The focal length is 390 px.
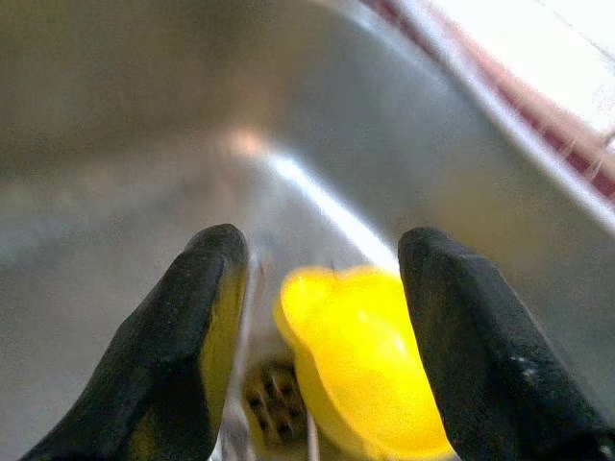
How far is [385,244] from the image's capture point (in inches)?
11.99

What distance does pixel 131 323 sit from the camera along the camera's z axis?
0.06m

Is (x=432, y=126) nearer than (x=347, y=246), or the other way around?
(x=432, y=126)

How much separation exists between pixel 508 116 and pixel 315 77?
13.0 cm

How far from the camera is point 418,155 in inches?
10.41

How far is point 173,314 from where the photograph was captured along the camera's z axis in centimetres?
6.3

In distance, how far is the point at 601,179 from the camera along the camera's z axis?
0.23m

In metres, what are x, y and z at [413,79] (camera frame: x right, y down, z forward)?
(0.070, -0.096, 0.249)

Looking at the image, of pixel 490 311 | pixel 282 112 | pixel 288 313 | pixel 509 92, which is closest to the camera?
pixel 490 311

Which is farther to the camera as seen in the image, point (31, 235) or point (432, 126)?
point (432, 126)

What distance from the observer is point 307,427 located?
21.9 centimetres

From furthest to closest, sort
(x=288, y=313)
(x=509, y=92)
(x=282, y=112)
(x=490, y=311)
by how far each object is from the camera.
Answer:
(x=282, y=112) > (x=509, y=92) > (x=288, y=313) > (x=490, y=311)

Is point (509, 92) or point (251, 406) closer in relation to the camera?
point (251, 406)

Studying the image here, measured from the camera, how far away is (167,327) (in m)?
0.06

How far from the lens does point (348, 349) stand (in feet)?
0.71

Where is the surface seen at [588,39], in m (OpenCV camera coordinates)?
(0.196, -0.129, 0.263)

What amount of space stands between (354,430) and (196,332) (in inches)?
6.23

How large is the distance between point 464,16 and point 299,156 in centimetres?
16.9

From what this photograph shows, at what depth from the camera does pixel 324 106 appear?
0.28m

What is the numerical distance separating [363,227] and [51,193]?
0.21 meters

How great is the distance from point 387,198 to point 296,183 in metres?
0.07

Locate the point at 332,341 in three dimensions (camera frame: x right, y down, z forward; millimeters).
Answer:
(14, 65, 213)

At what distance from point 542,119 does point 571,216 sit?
0.07m
